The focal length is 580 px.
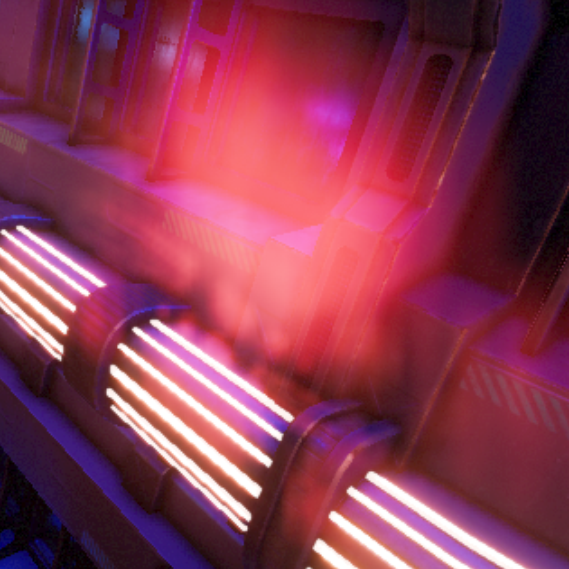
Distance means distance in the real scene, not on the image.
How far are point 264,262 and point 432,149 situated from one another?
1.06 m

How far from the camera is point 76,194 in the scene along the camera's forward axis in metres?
4.65

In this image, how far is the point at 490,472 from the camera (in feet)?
8.72

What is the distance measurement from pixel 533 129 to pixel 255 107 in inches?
83.1

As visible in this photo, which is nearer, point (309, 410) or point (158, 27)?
point (309, 410)

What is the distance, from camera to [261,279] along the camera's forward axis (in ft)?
10.7

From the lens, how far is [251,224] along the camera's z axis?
12.3 ft

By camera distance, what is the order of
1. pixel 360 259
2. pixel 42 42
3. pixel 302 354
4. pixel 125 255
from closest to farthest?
1. pixel 360 259
2. pixel 302 354
3. pixel 125 255
4. pixel 42 42

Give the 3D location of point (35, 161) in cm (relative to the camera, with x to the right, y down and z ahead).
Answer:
(-224, -108, 505)

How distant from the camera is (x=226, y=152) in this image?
4.61 m

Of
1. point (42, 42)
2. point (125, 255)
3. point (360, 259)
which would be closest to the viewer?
point (360, 259)

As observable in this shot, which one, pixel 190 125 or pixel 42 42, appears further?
pixel 42 42

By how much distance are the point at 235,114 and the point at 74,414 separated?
119 inches

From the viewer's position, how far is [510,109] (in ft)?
9.75

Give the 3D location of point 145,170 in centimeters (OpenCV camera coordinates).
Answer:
(-112, -88, 456)

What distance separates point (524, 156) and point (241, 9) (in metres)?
2.39

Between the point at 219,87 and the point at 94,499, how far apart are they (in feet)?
11.1

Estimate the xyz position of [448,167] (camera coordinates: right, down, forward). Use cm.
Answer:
(70, -50, 266)

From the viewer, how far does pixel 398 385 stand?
8.99 ft

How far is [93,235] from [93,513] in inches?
89.7

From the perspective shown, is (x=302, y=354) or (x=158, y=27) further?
(x=158, y=27)

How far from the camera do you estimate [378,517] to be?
2415 millimetres

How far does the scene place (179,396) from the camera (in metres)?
3.06
